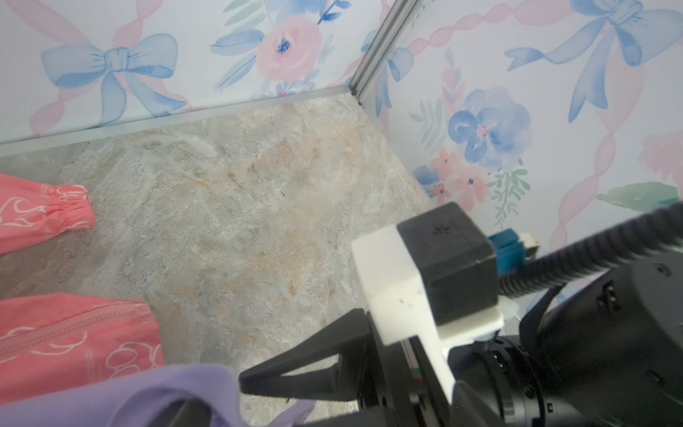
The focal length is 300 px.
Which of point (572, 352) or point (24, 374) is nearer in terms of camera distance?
point (572, 352)

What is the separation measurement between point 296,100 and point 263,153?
6.38 inches

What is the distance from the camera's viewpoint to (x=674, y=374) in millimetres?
117

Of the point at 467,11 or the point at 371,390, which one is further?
the point at 467,11

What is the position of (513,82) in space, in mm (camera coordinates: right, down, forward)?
(304, -217, 558)

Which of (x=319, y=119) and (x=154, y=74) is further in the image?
(x=319, y=119)

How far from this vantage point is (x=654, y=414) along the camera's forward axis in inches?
5.05

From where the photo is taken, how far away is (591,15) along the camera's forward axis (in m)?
0.47

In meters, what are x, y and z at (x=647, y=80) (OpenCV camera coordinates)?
(0.429, -0.174, 0.452)

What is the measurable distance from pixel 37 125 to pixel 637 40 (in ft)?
2.59

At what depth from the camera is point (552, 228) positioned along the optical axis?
0.59 metres

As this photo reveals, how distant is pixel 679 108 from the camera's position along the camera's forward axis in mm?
439

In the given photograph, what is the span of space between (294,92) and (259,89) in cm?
9.6

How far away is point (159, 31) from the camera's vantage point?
367 mm

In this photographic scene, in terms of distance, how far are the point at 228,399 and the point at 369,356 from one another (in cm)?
9.5

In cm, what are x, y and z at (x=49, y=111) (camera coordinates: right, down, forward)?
(-34.7, -11.3, 34.7)

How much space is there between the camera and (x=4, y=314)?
232 mm

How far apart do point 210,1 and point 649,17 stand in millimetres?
579

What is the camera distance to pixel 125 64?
0.37 metres

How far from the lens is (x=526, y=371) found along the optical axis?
0.525 feet

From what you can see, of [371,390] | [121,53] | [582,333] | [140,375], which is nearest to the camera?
[140,375]

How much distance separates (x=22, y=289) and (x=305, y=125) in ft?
1.45

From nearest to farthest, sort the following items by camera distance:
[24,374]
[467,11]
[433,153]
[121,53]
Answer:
1. [24,374]
2. [121,53]
3. [467,11]
4. [433,153]
